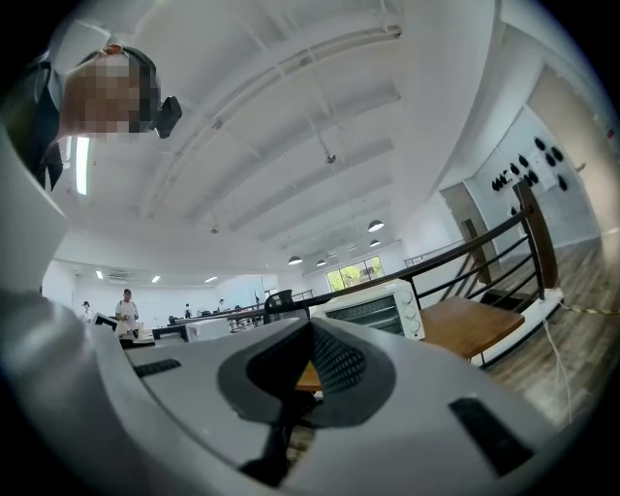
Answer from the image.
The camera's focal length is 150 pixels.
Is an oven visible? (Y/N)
Y
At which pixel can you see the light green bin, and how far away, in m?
can't see any light green bin
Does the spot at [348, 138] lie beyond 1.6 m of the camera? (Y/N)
Y
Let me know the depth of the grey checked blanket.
not in this picture
